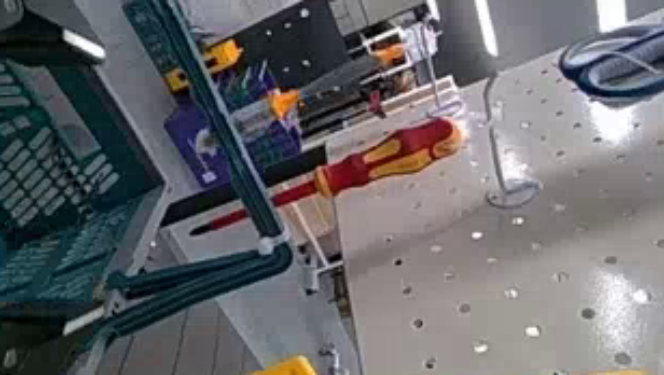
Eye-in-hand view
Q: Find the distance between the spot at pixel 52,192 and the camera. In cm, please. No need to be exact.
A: Around 38 cm
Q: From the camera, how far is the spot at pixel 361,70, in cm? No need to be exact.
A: Around 47 cm
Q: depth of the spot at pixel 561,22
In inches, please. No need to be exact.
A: Around 135 in
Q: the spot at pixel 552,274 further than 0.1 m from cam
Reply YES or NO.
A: YES
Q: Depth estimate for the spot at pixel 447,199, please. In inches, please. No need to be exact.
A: Around 15 in
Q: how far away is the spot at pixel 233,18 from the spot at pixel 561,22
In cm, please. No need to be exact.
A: Around 235 cm
